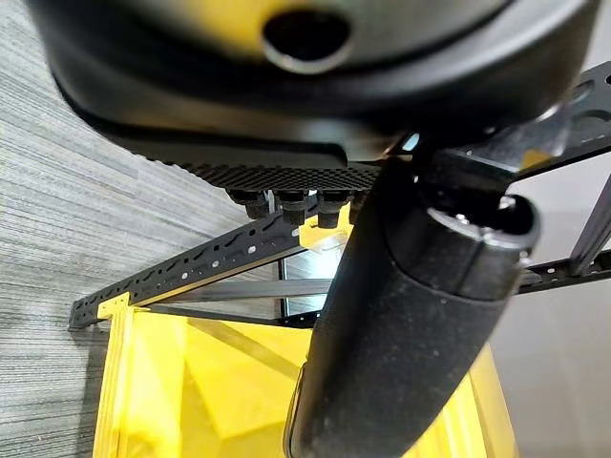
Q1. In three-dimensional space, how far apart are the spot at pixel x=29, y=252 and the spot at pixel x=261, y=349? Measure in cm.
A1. 42.3 centimetres

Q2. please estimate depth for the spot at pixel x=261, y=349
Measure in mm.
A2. 566 millimetres

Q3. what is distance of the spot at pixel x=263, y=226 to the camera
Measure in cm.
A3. 29.5 centimetres

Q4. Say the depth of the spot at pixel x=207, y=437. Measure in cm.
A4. 43.4 centimetres

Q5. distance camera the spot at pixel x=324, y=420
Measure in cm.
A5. 8.0 centimetres

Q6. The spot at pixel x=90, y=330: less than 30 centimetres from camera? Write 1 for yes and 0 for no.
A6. 0

